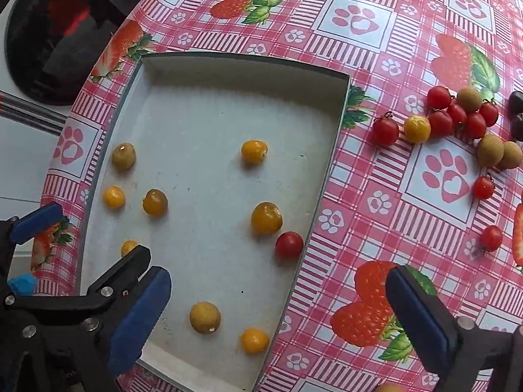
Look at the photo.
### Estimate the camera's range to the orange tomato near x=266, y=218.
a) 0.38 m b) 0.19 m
b

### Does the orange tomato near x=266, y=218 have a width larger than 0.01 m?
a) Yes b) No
a

